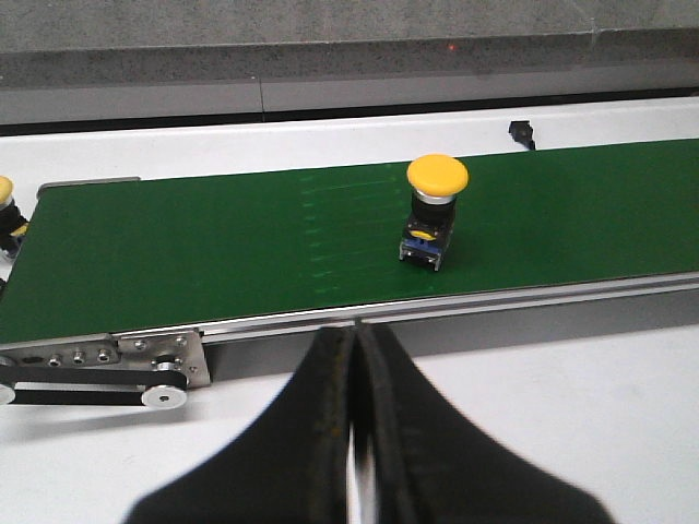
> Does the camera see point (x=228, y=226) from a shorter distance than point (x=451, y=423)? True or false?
false
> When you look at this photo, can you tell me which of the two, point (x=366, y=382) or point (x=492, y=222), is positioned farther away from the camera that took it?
point (x=492, y=222)
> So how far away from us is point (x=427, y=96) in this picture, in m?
0.635 m
